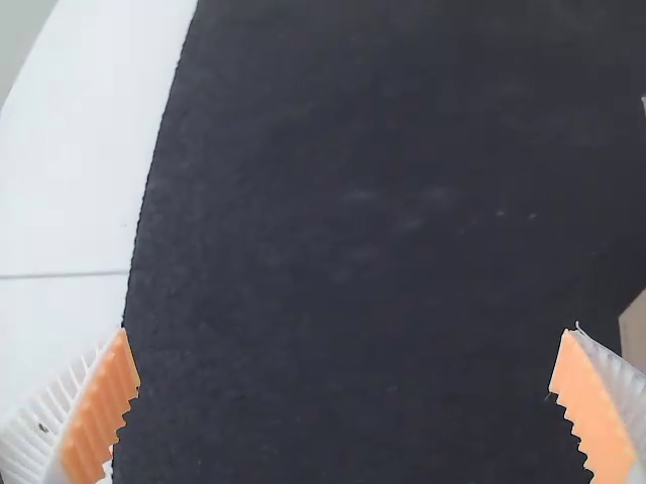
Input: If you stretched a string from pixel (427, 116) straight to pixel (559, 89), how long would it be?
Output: 13.6 cm.
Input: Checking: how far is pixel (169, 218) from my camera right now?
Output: 42.8 cm.
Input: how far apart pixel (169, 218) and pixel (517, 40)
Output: 37.0 cm.
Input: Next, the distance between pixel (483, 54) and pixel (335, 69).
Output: 14.3 cm.
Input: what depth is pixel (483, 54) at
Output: 48.9 cm.
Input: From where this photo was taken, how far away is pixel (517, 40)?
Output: 49.8 cm.
